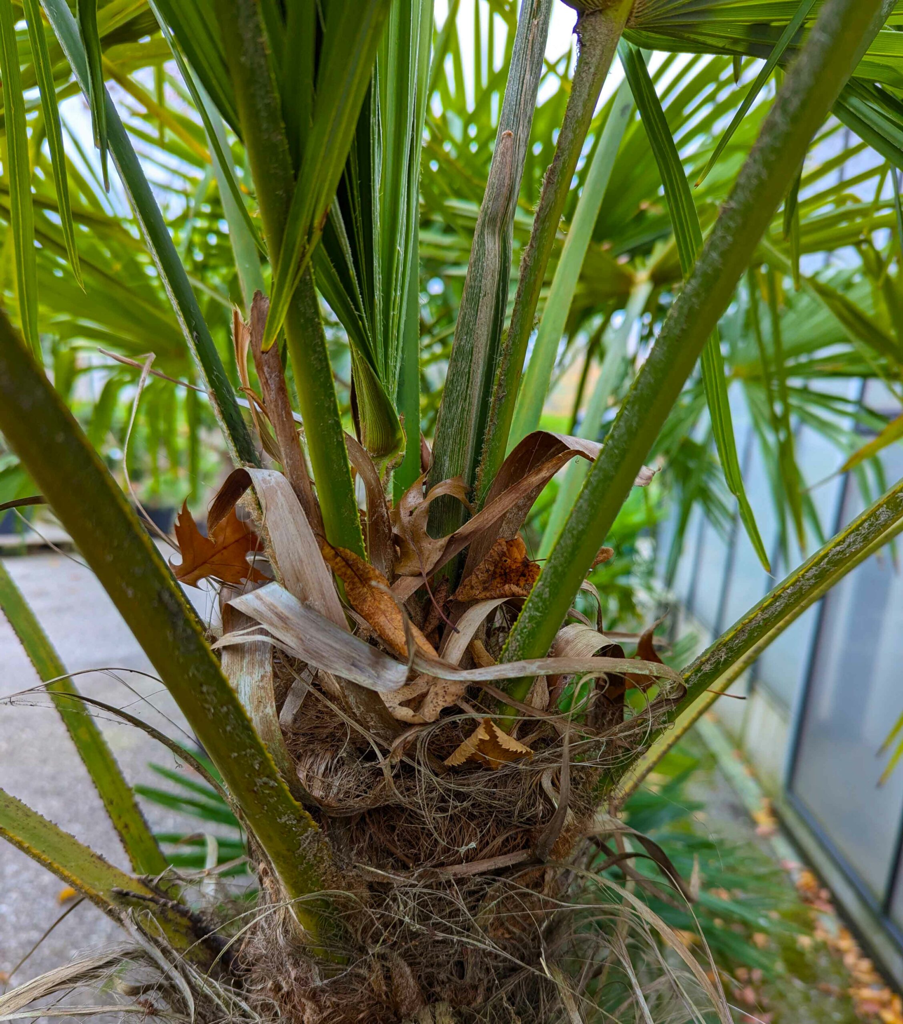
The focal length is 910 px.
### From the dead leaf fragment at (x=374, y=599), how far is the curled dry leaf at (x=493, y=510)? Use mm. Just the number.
86

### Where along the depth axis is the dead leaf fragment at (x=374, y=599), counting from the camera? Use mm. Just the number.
496

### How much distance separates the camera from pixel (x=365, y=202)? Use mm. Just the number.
500

